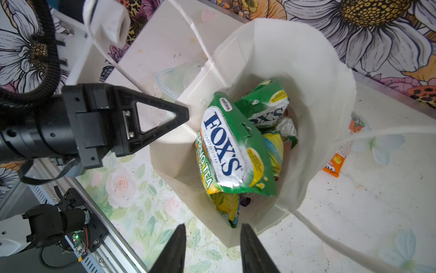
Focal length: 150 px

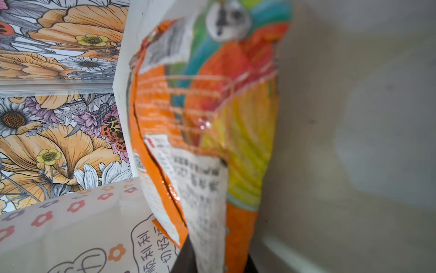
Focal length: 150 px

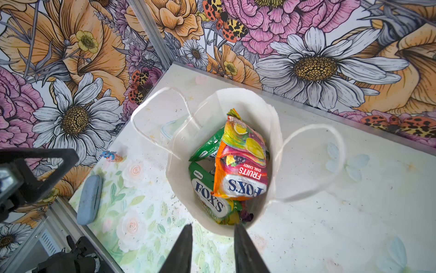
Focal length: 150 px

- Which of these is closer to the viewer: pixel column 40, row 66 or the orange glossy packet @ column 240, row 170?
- the orange glossy packet @ column 240, row 170
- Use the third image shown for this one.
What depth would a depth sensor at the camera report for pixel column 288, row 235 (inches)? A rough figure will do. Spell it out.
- sixteen inches
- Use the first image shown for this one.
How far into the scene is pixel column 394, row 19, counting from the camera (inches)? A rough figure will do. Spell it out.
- twelve inches
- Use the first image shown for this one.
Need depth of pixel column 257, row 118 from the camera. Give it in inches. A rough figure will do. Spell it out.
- nine inches
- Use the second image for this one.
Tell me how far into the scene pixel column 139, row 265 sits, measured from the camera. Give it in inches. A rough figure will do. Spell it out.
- four inches
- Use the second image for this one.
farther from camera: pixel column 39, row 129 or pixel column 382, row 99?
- pixel column 39, row 129
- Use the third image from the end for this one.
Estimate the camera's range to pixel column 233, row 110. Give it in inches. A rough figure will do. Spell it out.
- seven inches
